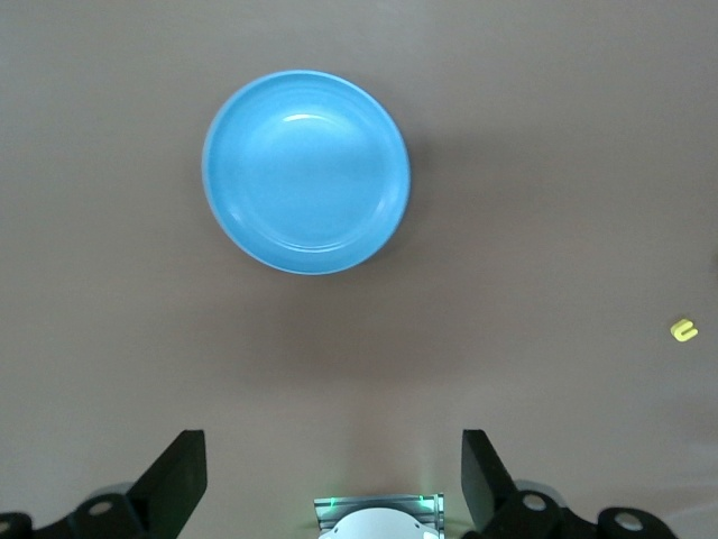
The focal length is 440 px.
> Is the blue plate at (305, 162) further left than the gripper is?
Yes
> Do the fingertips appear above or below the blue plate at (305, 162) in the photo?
The fingertips appear below the blue plate at (305, 162) in the photo.
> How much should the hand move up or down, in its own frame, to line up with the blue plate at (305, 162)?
Moving 5.9 in up aligns it.
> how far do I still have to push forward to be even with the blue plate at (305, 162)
11.2 in in the pointing direction.
